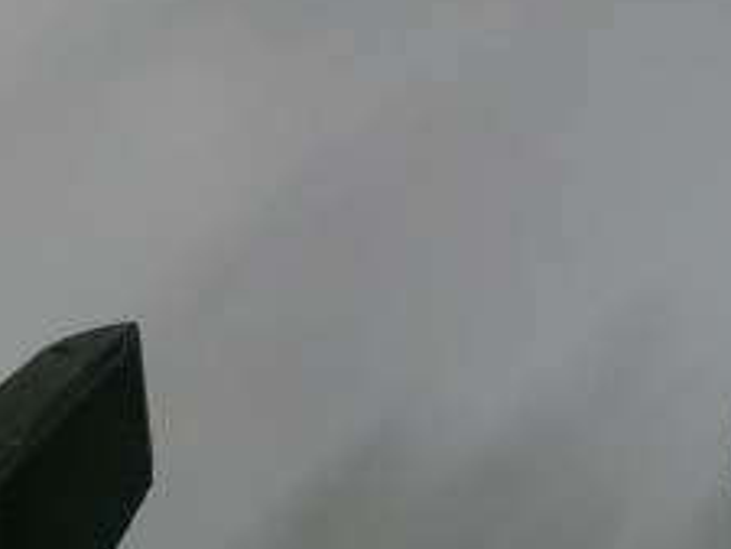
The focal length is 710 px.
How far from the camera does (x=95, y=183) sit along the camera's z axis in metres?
0.18

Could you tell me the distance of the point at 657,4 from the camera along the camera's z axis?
0.576 ft

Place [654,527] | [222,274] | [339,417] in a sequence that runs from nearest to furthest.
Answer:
[654,527]
[339,417]
[222,274]

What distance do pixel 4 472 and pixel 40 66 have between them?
0.18 m

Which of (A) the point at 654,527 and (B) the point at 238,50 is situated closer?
(A) the point at 654,527

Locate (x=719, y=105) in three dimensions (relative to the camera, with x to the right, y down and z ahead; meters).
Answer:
(0.078, -0.037, 0.157)

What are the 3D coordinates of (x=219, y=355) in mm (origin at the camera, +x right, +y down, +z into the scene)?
(-32, 18, 151)

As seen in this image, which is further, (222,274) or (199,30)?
(199,30)

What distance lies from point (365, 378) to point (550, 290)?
4.2 cm

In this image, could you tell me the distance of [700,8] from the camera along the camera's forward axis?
172mm

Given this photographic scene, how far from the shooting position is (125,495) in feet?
0.29

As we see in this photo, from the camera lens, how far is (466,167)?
163 millimetres

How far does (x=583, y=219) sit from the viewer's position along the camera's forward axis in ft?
0.49

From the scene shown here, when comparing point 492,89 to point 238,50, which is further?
point 238,50

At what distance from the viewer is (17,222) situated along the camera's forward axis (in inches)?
7.22

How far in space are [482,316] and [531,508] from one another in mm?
39

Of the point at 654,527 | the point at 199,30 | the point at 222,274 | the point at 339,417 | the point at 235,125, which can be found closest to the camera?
the point at 654,527

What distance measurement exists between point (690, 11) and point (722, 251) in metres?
0.07

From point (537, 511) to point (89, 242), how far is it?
123mm

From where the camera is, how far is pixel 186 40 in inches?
8.08

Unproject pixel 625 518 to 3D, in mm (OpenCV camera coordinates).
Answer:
(45, 42, 119)

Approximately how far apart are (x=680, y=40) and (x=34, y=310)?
0.17 metres

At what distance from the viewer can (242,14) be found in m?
0.21
